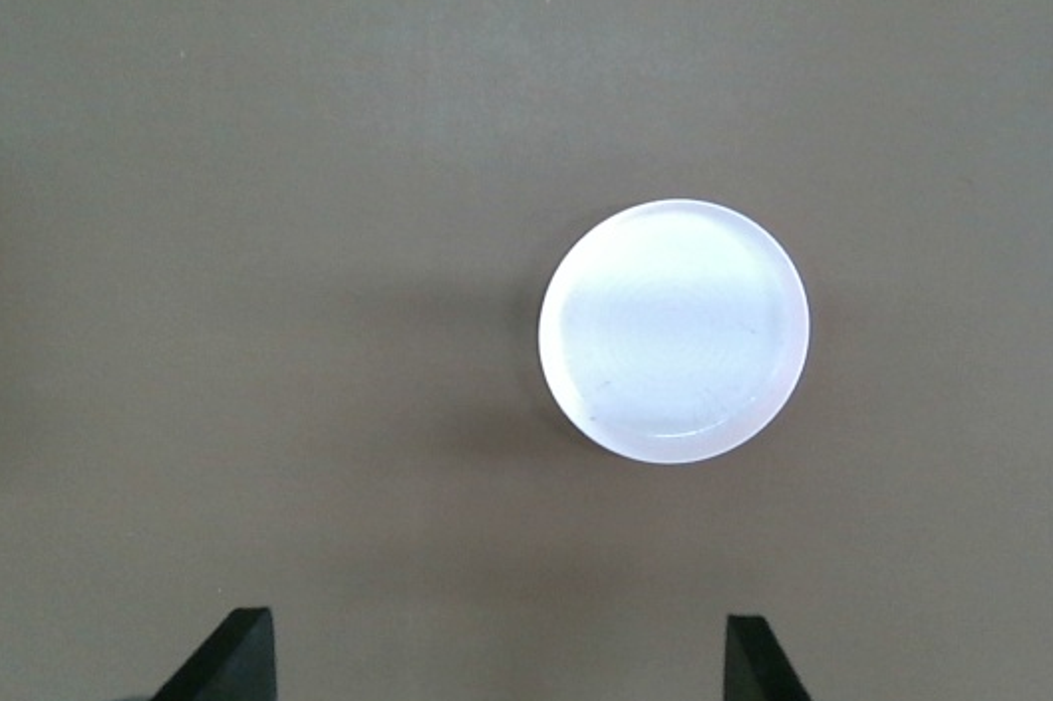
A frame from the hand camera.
[request] The small white plate width (inches)?
[reply] 7.3 inches.
